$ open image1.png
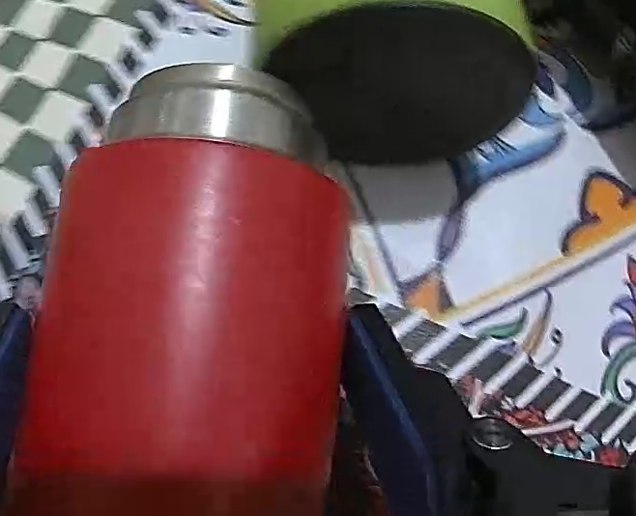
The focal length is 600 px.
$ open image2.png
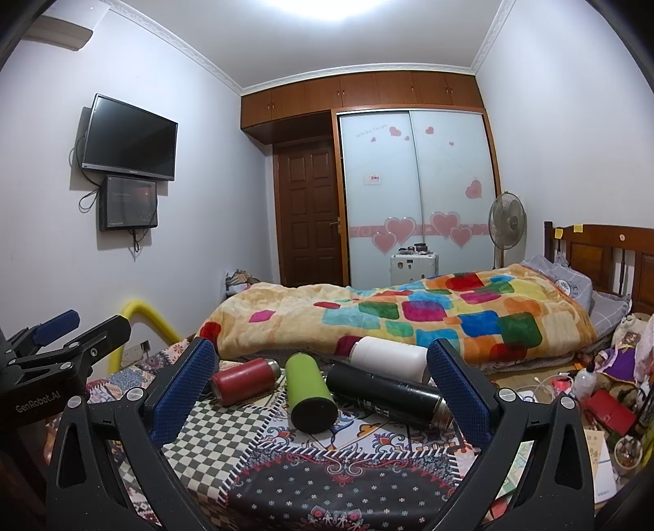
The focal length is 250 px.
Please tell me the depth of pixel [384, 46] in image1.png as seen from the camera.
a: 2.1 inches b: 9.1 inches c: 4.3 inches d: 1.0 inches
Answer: c
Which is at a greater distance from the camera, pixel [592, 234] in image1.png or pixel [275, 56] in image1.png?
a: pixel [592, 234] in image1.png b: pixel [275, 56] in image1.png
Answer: a
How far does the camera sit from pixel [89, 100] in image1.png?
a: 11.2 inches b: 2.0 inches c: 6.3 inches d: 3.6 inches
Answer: c
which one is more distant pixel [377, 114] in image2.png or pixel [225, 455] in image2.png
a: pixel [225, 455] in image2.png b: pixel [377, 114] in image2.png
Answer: b
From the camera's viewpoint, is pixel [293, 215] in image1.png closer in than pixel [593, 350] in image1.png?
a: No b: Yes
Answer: b
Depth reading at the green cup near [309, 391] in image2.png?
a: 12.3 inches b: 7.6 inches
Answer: a
